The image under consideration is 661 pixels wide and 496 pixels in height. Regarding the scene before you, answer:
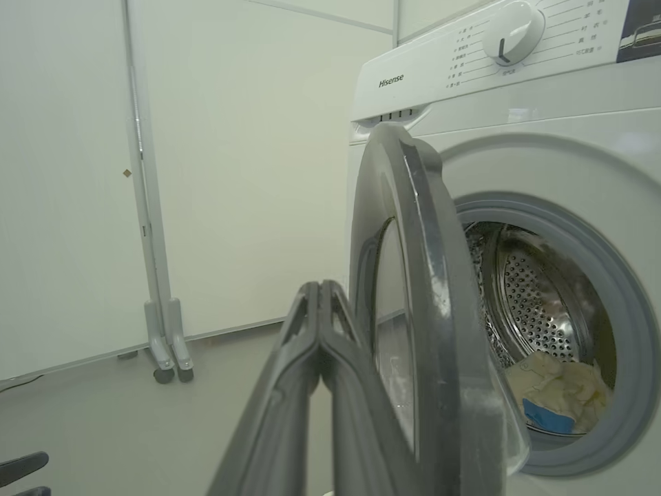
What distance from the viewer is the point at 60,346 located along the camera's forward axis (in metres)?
1.065

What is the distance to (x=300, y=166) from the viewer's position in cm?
133.8

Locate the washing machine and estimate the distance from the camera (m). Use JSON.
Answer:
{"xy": [572, 131], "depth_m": 0.278}

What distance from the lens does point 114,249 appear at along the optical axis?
43.27 inches

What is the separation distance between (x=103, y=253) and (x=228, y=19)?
2.916 feet

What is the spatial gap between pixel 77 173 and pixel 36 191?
12.2cm

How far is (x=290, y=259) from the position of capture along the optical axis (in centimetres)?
138.6

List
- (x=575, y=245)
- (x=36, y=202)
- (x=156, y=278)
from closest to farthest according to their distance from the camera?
(x=575, y=245) < (x=36, y=202) < (x=156, y=278)

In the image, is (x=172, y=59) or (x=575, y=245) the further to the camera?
(x=172, y=59)

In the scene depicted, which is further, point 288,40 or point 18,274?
point 288,40

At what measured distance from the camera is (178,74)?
3.576 feet

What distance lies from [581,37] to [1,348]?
1.483 meters

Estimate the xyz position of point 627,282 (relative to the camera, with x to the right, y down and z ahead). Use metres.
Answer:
(0.231, 0.027, 0.262)

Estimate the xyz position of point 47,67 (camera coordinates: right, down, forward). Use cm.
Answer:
(-81.0, -51.8, 91.7)

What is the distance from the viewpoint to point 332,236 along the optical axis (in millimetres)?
1449

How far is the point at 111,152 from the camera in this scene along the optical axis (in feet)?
3.423

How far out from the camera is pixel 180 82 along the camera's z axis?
1.097 meters

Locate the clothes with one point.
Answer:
[562, 393]

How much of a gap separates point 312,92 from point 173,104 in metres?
0.498
